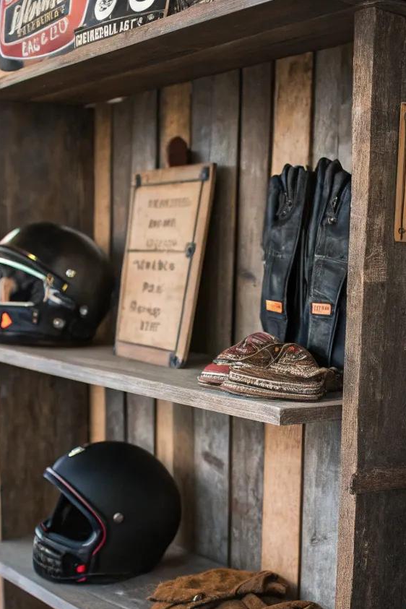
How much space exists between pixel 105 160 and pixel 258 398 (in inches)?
46.8

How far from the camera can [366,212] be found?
131 centimetres

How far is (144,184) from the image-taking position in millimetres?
2145

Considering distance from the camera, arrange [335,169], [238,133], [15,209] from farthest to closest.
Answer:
[15,209] → [238,133] → [335,169]

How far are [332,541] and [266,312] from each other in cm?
46

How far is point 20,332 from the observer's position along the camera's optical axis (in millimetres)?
2197

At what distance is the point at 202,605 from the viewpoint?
1.70 m

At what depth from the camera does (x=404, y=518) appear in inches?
55.8

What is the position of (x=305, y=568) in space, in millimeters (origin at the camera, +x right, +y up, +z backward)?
(207, -530, -1769)

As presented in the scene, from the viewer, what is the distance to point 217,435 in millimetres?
2033

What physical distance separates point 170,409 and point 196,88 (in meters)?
0.75

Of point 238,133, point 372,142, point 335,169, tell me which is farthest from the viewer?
point 238,133

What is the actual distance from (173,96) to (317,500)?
993mm

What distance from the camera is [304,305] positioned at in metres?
1.62

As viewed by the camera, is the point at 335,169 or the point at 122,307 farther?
the point at 122,307

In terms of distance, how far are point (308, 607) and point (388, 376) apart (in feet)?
1.79

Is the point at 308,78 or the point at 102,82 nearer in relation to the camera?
the point at 308,78

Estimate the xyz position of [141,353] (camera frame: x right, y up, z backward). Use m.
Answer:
(-0.13, -0.11, -1.99)

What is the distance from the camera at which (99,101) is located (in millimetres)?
2361

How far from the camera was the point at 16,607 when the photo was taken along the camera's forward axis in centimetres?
236

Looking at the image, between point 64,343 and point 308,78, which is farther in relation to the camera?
point 64,343

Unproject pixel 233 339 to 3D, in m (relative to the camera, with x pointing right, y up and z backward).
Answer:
(0.07, -0.08, -1.95)

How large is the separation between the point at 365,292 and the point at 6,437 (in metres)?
1.32
